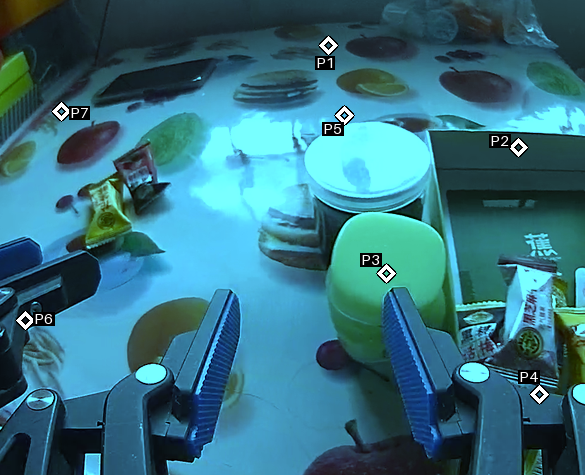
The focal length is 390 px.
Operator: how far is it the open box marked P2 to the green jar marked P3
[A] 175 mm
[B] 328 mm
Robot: A
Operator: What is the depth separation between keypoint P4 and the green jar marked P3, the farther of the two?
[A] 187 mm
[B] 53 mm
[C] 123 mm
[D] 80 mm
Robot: D
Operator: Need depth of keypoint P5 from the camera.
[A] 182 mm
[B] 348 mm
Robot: B
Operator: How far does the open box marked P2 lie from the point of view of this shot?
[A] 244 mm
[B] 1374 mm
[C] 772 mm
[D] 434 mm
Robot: A
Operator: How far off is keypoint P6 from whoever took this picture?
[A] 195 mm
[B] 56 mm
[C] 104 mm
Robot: C
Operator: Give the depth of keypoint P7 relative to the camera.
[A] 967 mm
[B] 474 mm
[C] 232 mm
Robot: B
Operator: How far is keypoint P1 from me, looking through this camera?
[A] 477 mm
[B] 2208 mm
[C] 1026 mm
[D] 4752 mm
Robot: A
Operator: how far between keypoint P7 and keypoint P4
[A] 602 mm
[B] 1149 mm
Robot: A
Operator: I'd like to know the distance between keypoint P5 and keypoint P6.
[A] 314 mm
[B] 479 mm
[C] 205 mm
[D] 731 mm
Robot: A
